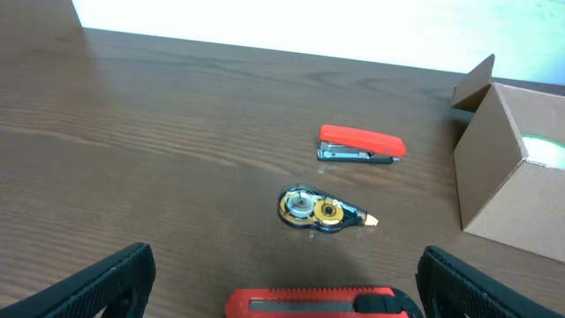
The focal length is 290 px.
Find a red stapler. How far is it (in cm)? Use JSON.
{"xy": [350, 145], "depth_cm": 33.4}
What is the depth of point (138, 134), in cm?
36.5
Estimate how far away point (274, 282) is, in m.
0.236
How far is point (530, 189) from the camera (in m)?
0.223
